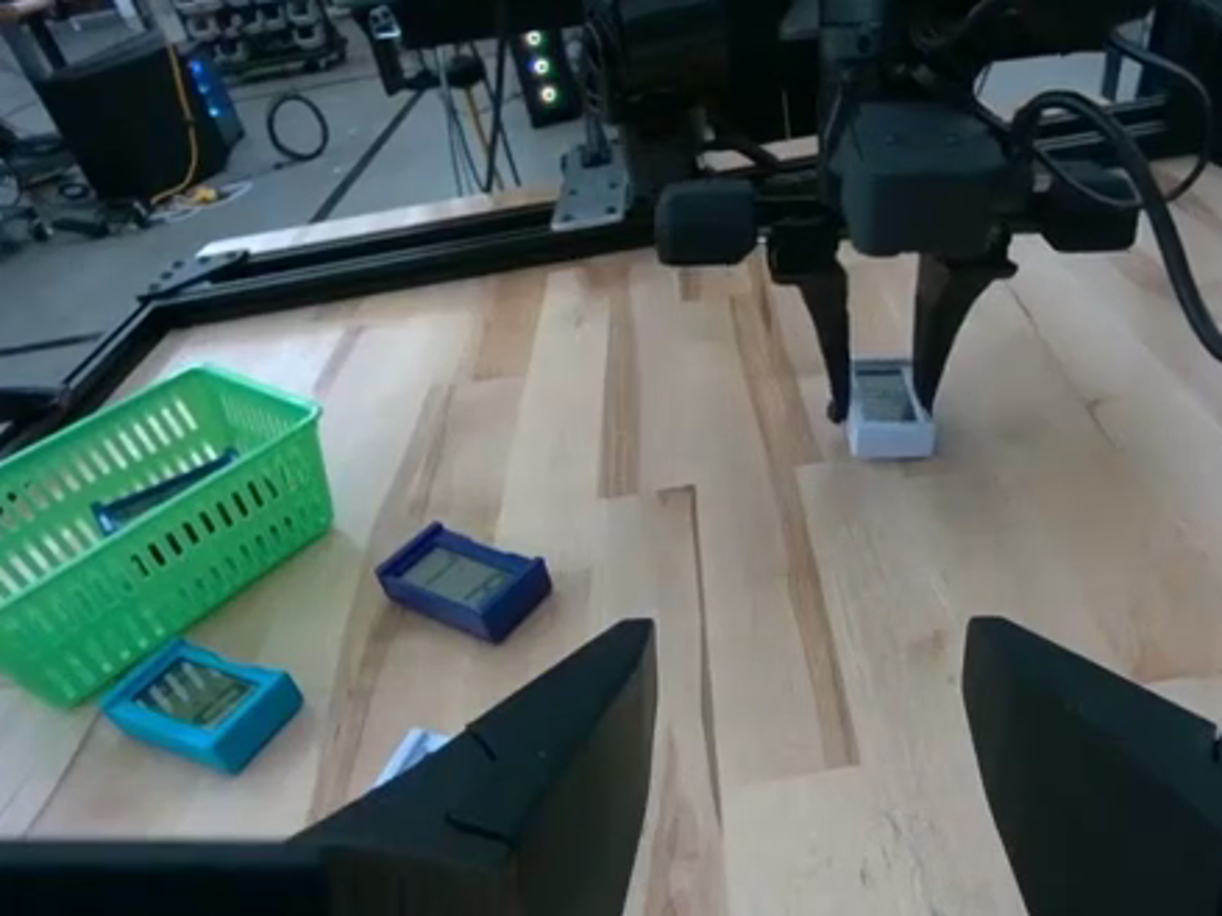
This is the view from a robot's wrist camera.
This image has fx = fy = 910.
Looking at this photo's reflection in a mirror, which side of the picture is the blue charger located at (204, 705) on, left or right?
right
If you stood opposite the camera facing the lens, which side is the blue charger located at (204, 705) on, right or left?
right
